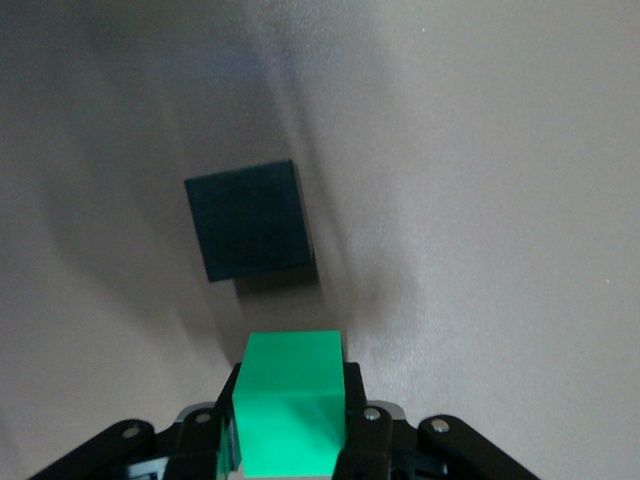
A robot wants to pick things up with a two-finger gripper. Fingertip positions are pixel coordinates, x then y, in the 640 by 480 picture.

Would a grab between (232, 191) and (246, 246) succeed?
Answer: No

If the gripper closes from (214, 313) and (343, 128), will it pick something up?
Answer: Yes

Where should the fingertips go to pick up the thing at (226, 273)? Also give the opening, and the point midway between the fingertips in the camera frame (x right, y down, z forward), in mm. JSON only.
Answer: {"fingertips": [[190, 229], [338, 200]], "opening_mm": 56, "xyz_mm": [-22, -10, 143]}

